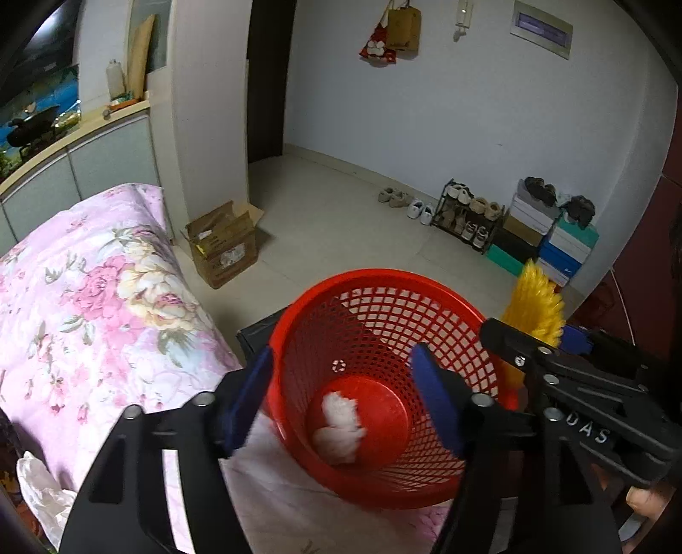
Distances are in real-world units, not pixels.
The distance from pixel <405, 108> to pixel <299, 259> is 126 cm.
From the lens, pixel <166, 282> is about 19 cm away.
Straight-line distance, pixel <455, 185> to pixel <473, 200>: 15 cm.
